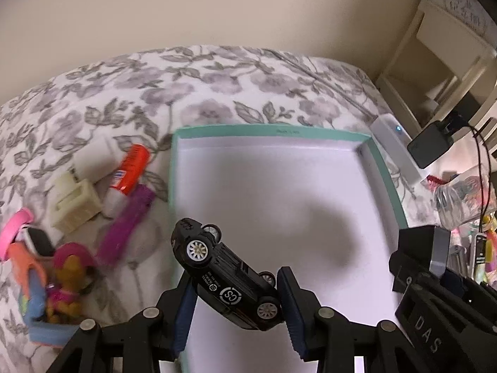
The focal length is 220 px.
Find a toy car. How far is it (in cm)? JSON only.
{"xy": [225, 274], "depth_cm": 9.7}
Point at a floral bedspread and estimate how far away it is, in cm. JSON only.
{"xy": [96, 91], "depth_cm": 24.6}
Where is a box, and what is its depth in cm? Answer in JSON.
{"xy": [272, 130], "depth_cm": 20.6}
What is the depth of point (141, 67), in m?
0.27
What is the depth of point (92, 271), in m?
0.16
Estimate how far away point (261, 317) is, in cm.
10.1
